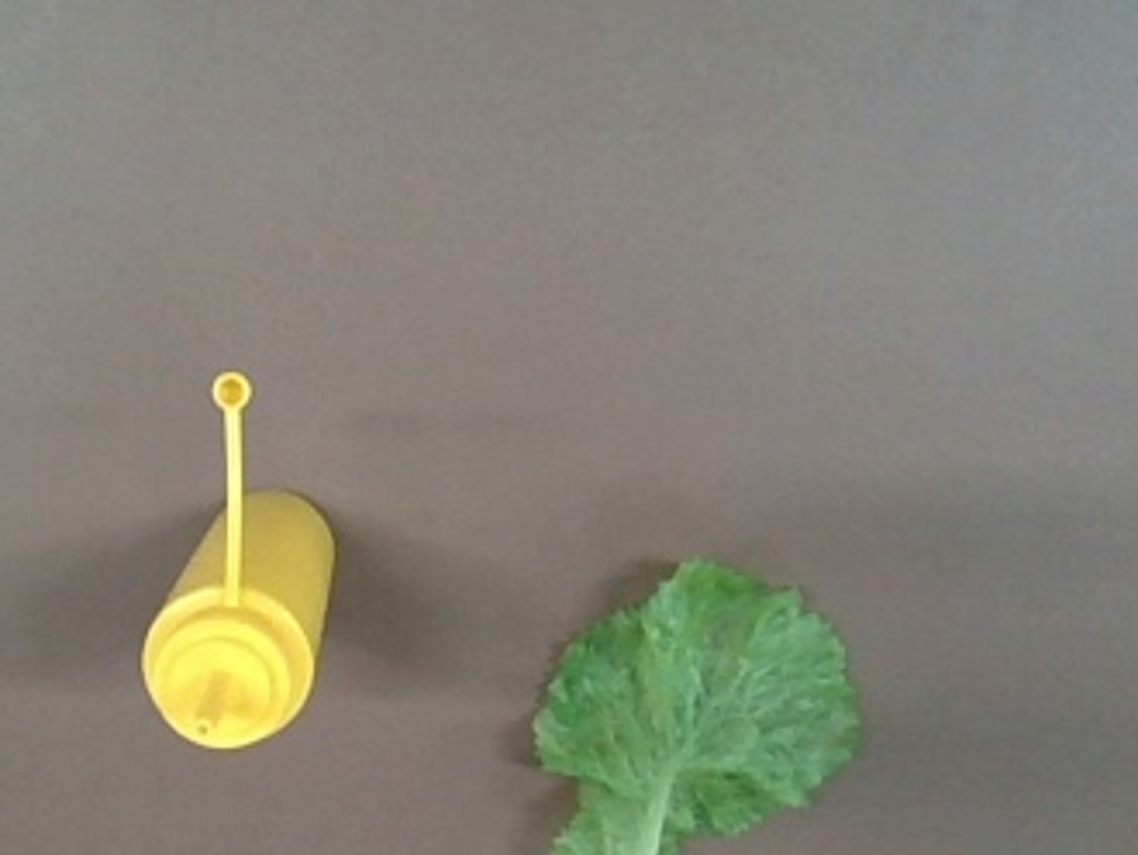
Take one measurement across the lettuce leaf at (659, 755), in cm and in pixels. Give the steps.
Actual size ≈ 10.1 cm
Endpoints: (560, 671), (747, 829)
Apparent size = sqrt((747 - 560)^2 + (829 - 671)^2) = 245 px
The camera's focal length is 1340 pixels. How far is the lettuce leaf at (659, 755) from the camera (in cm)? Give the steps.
Depth = focal length * actual size / apparent size = 1340 * 10.1 / 245 = 55.2 cm
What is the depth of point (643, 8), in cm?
45.5
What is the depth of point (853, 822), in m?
0.538
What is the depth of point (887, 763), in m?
0.531
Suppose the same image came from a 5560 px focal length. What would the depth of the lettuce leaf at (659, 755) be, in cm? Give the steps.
Depth = focal length * actual size / apparent size = 5560 * 10.1 / 245 = 229.2 cm
